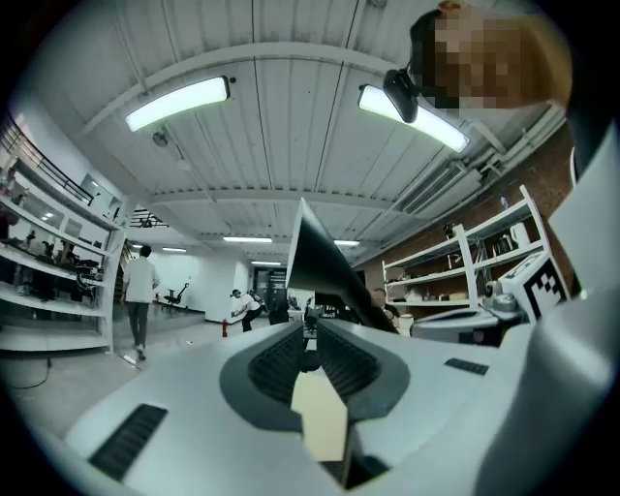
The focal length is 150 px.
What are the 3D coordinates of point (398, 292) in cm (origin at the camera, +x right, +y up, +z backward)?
(248.9, -121.7, -363.8)

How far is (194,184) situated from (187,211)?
3.994 feet

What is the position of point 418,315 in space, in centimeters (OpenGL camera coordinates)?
(258.9, -158.2, -281.6)

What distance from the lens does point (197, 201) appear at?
7.582 ft

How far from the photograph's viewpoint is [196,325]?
12.579 ft

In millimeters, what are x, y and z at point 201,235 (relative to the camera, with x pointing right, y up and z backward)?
(-3513, 417, -4160)

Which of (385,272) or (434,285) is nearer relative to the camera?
(434,285)

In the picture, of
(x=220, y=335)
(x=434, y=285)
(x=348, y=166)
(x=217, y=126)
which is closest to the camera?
(x=217, y=126)

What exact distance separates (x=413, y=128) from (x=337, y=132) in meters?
0.927

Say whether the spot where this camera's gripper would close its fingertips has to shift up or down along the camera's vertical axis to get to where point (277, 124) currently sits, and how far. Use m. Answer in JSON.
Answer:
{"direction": "up", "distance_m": 1.459}

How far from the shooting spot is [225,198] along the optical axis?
2314 millimetres

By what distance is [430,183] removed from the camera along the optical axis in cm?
183.3

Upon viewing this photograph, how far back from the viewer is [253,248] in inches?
210.97

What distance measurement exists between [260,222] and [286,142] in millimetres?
2360

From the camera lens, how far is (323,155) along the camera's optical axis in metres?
1.759

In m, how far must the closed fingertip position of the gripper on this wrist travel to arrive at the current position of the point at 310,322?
5.138

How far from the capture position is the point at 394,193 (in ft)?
8.025

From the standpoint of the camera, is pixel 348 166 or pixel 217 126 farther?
pixel 348 166

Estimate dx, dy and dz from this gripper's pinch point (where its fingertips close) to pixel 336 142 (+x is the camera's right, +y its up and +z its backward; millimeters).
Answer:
(331, 1378, -1474)

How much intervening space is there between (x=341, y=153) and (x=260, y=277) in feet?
17.560

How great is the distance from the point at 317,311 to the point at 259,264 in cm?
297.8

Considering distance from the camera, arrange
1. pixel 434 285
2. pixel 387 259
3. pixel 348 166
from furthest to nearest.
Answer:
1. pixel 387 259
2. pixel 434 285
3. pixel 348 166

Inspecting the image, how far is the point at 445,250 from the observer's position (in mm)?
2087

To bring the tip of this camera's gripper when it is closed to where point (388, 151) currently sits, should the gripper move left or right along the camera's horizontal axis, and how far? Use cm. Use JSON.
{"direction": "right", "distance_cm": 105.9}

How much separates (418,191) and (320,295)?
3.012 metres

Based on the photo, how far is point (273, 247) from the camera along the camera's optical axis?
5417 millimetres

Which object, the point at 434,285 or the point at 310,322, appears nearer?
the point at 434,285
